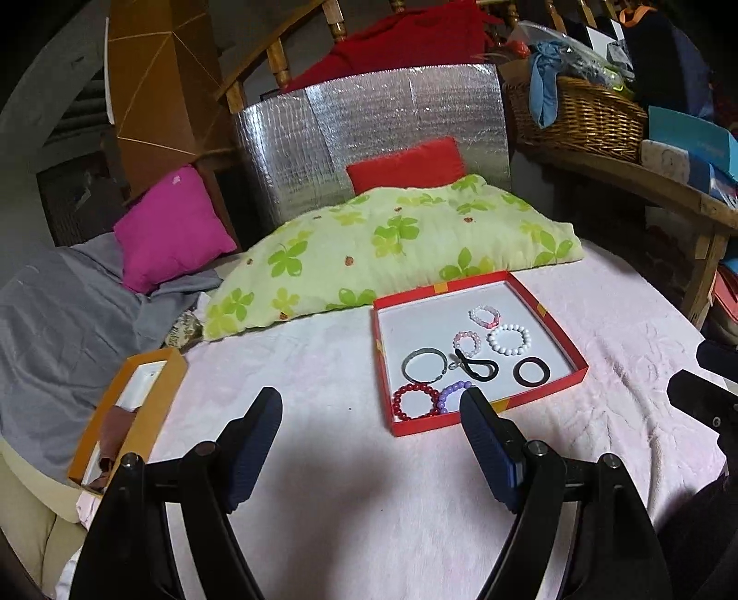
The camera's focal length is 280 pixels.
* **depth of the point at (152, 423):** 0.37 meters
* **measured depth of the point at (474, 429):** 0.10 meters
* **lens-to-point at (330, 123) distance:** 0.84 meters
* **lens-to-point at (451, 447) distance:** 0.28 meters
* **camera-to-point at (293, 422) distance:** 0.36 meters
